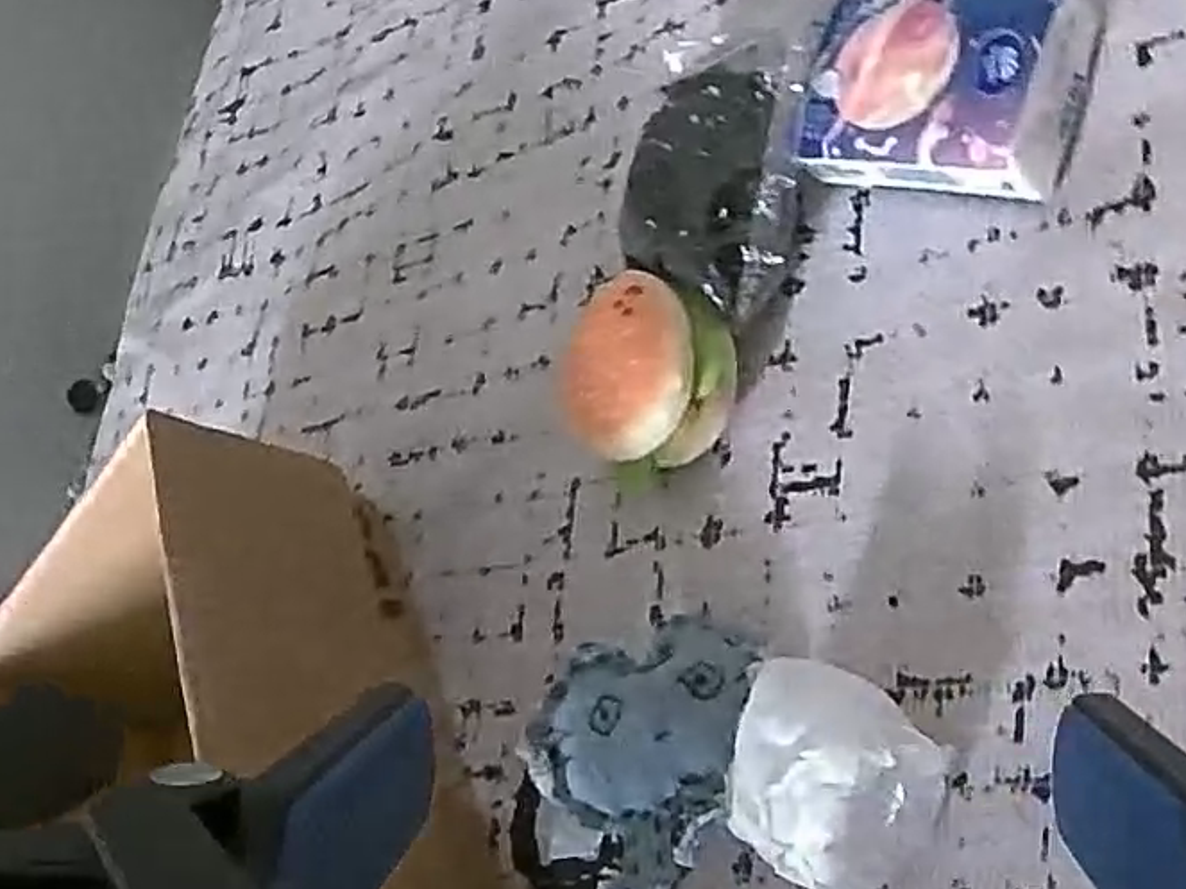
In this photo, the way the burger plush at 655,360 must go, left or right, to reach the cardboard box at 217,585 is left.
Horizontal move in the image needed to bring the burger plush to the white plastic bag at 834,778: right.
The vertical direction in the picture that takes the white plastic bag at 834,778 to the cardboard box at 217,585 is up.
